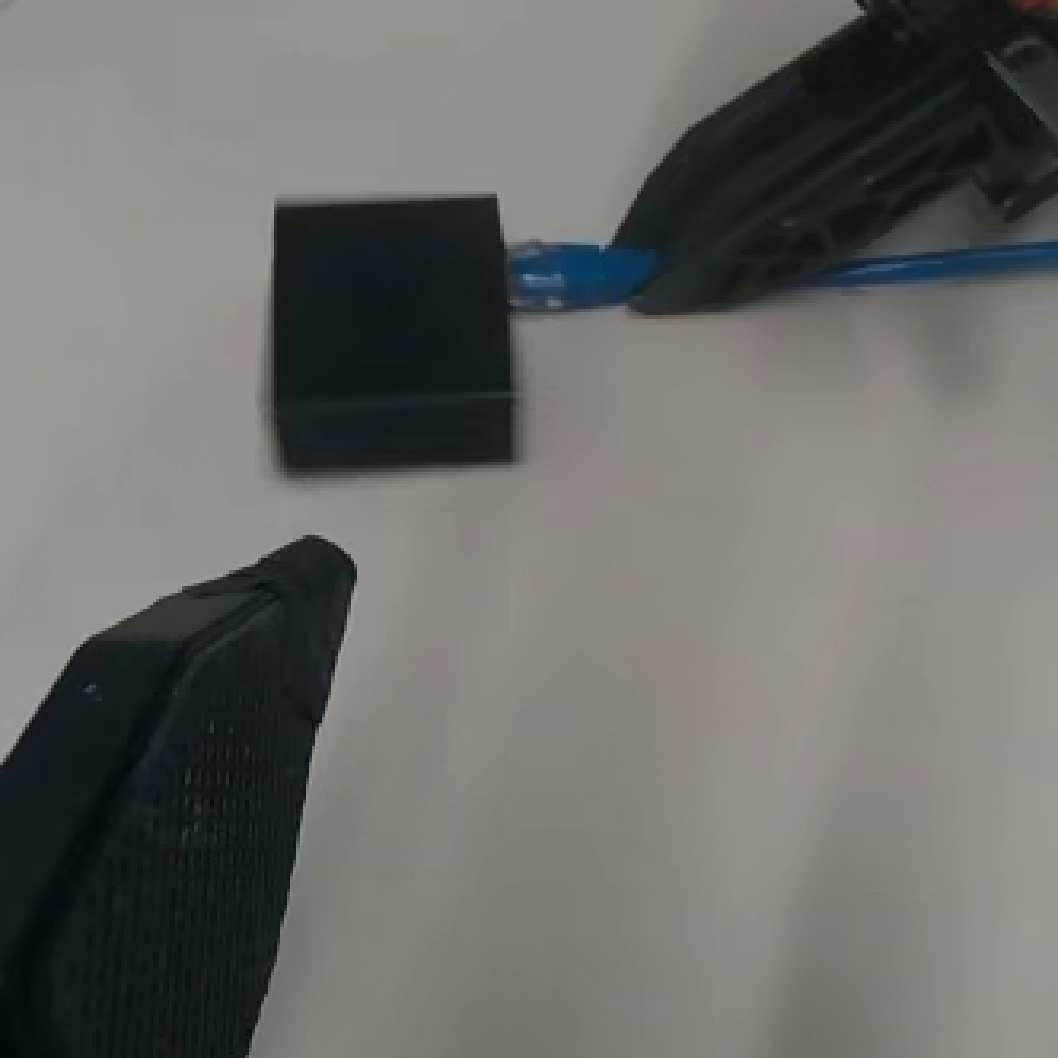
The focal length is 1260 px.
Q: I'd like to know the width of the box. [metres] Just the number.
A: 0.044
